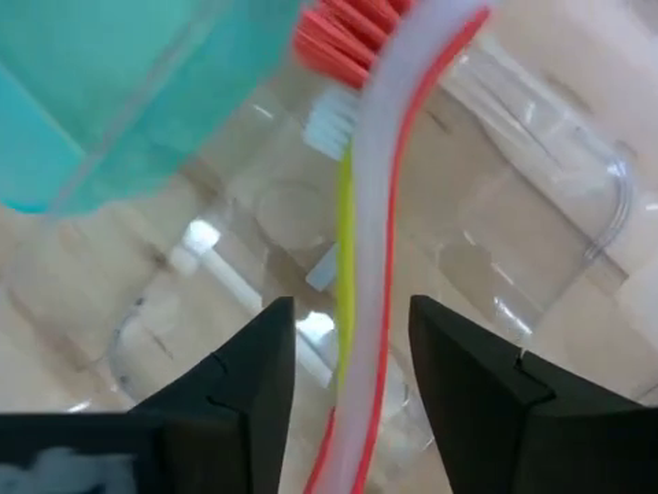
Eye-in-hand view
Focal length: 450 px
Depth reading at point (402, 220)? A rough figure will do.
approx. 20 cm
Give the depth of point (222, 397) relative to the camera. A rough figure will do.
approx. 6 cm
How far is point (525, 299) away from point (358, 25)? A rough figure will do.
approx. 13 cm
